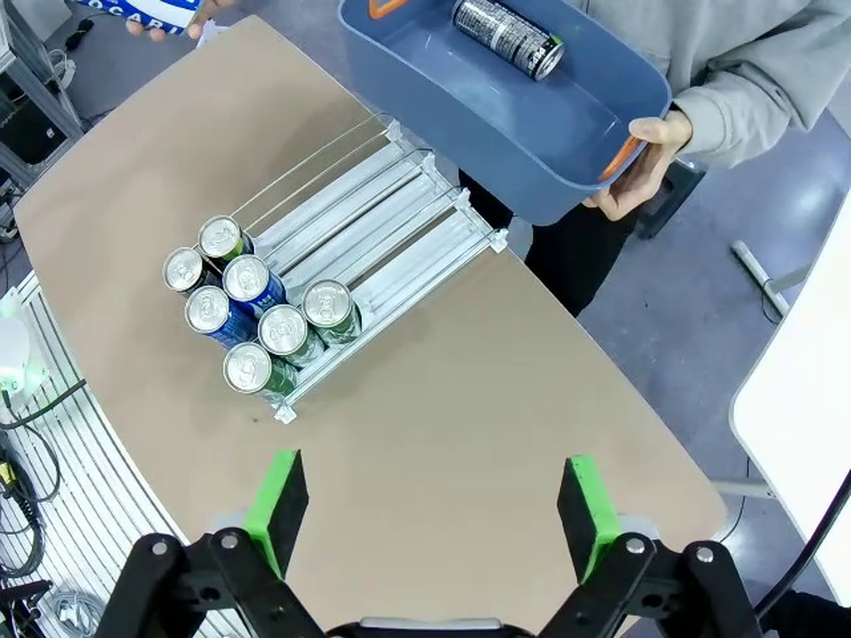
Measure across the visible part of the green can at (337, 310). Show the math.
True size: about 4.9 cm
Edge pixels: (311, 323), (354, 302)
Size in pixels = sqrt((354 - 311)^2 + (323 - 302)^2) = 48 px
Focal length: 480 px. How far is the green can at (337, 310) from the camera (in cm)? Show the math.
Distance = focal length * true size / size in pixels = 480 * 4.9 / 48 = 49.0 cm
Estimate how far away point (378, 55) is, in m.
0.369
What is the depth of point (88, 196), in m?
0.643
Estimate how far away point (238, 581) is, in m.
0.084
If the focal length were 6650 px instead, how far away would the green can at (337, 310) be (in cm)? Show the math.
Distance = focal length * true size / size in pixels = 6650 * 4.9 / 48 = 678.9 cm
